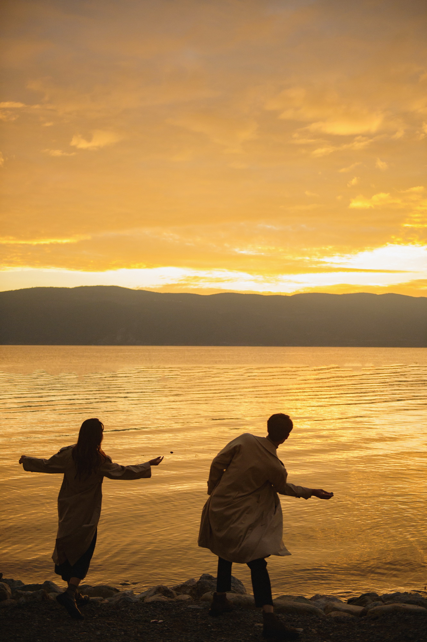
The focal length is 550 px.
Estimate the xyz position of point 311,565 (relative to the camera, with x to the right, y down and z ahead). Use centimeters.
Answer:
(135, 339, 764)

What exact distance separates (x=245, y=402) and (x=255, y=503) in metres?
24.9

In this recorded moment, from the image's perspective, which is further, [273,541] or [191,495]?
[191,495]

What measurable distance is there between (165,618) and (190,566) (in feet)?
8.01

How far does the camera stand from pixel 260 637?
4715mm

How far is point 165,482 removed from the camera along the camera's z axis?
39.2 feet

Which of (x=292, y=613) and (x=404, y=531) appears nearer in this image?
(x=292, y=613)

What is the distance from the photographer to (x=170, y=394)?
33500 millimetres

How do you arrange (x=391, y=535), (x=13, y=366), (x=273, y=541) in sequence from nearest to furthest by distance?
(x=273, y=541) < (x=391, y=535) < (x=13, y=366)

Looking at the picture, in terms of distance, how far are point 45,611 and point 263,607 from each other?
2.09 metres

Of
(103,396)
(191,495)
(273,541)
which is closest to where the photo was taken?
(273,541)

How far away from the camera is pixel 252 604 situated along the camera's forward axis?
5637 mm

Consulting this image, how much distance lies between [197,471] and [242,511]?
8.25 m

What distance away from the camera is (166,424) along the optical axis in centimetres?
2073

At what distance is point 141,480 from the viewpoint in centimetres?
1257

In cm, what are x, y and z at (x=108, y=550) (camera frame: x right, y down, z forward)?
(-154, 337, 810)

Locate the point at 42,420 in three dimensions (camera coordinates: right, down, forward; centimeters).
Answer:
(-657, 382, 2117)

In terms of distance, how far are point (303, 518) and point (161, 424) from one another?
11613 millimetres

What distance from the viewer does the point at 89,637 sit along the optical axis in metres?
4.65

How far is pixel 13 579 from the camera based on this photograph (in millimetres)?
6645

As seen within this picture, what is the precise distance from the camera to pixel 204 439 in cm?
1731

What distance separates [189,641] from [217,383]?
40.1 meters

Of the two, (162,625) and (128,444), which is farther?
(128,444)
